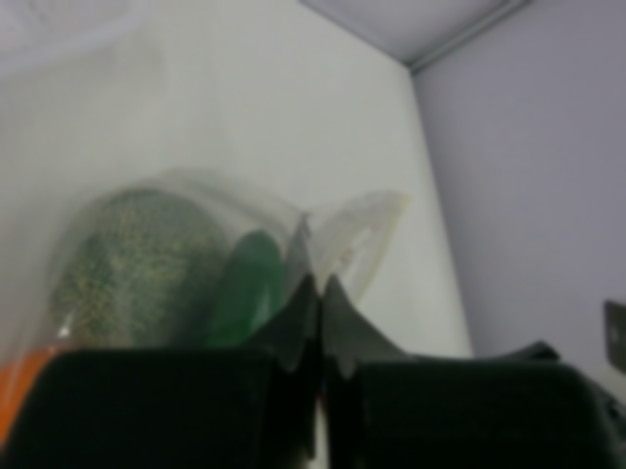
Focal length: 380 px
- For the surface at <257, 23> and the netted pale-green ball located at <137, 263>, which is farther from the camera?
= surface at <257, 23>
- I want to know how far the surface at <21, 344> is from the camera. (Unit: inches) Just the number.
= 10.1
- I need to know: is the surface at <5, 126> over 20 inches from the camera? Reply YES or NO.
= NO
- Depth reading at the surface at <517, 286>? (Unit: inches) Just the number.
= 26.3
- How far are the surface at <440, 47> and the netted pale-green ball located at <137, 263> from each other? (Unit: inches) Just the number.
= 29.8
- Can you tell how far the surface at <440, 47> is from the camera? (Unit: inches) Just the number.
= 30.3
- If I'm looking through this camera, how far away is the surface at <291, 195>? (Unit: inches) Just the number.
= 18.4
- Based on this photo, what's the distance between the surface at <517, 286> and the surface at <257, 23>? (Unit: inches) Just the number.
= 23.3
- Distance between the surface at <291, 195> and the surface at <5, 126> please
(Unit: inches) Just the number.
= 10.9
